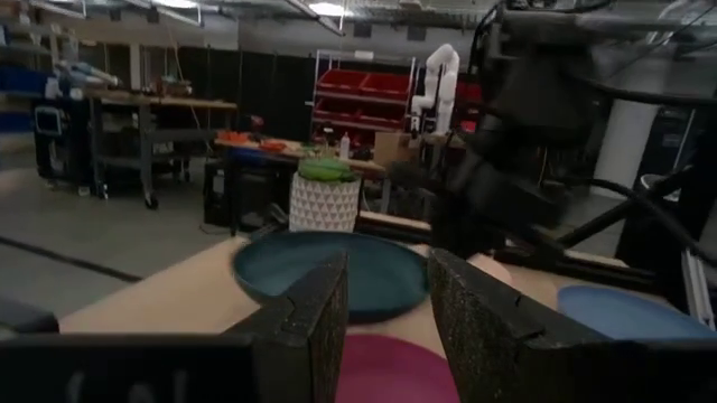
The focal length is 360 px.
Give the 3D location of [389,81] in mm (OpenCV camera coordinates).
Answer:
(320, -1400, 4086)

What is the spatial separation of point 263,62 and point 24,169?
312.8 centimetres

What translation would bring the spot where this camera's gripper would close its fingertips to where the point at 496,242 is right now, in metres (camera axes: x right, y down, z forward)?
(0.113, 0.015, 0.217)

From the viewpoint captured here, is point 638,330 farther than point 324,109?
No

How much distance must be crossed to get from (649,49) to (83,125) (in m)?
6.463

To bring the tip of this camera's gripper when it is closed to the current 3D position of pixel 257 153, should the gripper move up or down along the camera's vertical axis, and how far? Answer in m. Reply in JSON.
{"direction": "up", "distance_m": 0.437}

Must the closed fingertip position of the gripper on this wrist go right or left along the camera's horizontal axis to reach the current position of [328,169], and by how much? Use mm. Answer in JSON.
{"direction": "left", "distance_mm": 71}

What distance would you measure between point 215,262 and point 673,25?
5.204 meters

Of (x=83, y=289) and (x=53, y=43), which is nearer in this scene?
(x=83, y=289)

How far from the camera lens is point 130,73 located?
4763 mm

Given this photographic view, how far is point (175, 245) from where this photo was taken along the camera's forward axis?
2.829 m

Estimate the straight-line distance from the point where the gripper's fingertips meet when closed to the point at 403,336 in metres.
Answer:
0.360

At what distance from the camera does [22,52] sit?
14.208 ft

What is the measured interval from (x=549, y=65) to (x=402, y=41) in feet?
16.443

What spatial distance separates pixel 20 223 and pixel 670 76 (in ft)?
22.515

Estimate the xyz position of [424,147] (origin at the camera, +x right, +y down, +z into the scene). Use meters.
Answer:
(0.495, -0.455, 2.848)

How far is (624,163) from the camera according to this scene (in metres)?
4.478

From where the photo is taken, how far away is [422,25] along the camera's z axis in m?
4.738

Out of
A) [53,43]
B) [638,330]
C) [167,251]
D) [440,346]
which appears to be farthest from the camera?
[53,43]

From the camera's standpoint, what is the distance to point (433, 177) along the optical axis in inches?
12.93

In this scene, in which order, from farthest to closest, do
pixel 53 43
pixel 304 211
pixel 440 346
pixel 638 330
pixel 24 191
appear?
1. pixel 53 43
2. pixel 24 191
3. pixel 304 211
4. pixel 638 330
5. pixel 440 346

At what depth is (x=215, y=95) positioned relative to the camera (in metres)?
4.602

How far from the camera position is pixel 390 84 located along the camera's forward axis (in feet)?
13.374

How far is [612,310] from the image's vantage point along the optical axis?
0.543 meters

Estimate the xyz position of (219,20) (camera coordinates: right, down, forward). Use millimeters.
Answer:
(-1977, -2572, 5011)

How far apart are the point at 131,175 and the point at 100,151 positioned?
37.4 centimetres

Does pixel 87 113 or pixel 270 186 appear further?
pixel 87 113
